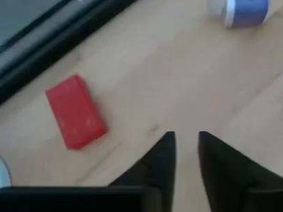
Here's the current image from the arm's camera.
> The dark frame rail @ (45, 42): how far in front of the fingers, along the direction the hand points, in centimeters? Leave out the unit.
13.1
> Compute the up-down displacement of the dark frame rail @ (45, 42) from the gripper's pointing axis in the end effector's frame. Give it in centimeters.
up by 3.3
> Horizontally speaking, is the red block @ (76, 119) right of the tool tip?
No.
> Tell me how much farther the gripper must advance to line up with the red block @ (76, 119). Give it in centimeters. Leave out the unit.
7.6
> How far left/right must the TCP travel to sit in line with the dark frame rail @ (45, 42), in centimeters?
left by 12.8
